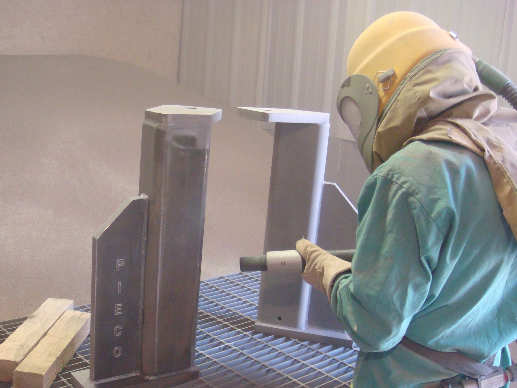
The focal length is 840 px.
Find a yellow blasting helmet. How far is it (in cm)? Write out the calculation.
Location: (385, 70)
Opposite edges: (348, 127), (421, 15)
Size in the image = √((421 - 348)² + (127 - 15)²) = 134 px
Real size ≈ 32.6 cm
Distance = focal length × real size / size in the image = 840 × 32.6 / 134 = 204.4 cm
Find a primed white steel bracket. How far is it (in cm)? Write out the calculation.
Location: (295, 223)
Opposite edges: (291, 109), (300, 339)
Size in the image = √((300 - 291)² + (339 - 109)²) = 230 px
Real size ≈ 75.5 cm
Distance = focal length × real size / size in the image = 840 × 75.5 / 230 = 275.7 cm
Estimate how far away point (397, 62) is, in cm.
199.2
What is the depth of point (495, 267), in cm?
189.8
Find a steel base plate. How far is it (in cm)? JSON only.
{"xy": [123, 384], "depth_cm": 236.9}
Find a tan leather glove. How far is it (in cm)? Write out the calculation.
Location: (320, 266)
Opposite edges: (299, 239), (333, 284)
Size in the image = √((333 - 299)² + (284 - 239)²) = 56 px
Real size ≈ 14.1 cm
Distance = focal length × real size / size in the image = 840 × 14.1 / 56 = 211.5 cm
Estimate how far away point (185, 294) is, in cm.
243.0
